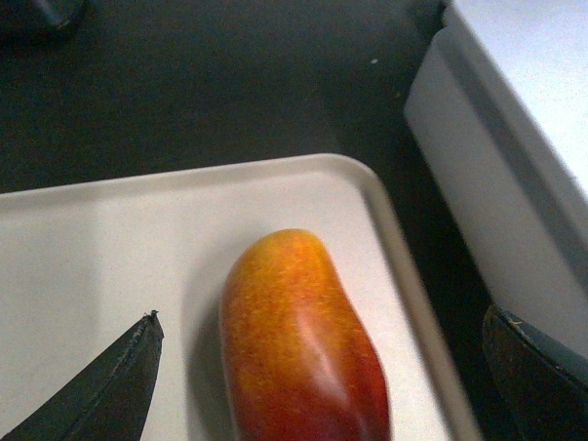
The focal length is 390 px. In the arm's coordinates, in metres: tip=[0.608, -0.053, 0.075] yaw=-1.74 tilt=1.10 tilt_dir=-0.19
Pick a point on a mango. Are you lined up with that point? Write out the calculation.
Mango: pixel (300, 360)
Where the gripper would land, going straight down: (309, 366)
Offset right in the image ≈ -0.002 m
Offset up in the image ≈ 0.002 m
Image right, in the arm's axes = (cos(yaw), sin(yaw)) = (cos(-1.74), sin(-1.74)) = (-0.168, -0.986)
Image up, in the arm's axes = (-sin(yaw), cos(yaw)) = (0.986, -0.168)
Move = offset right * image right + offset up * image up = -0.002 * (-0.168, -0.986) + 0.002 * (0.986, -0.168) = (0.002, 0.002) m
Target = tip + move = (0.608, -0.053) + (0.002, 0.002) = (0.610, -0.051) m
Distance to move = sqrt(0.002^2 + 0.002^2) = 0.003 m
Lined up (within 0.02 m)? 0.003 < 0.02, so yes
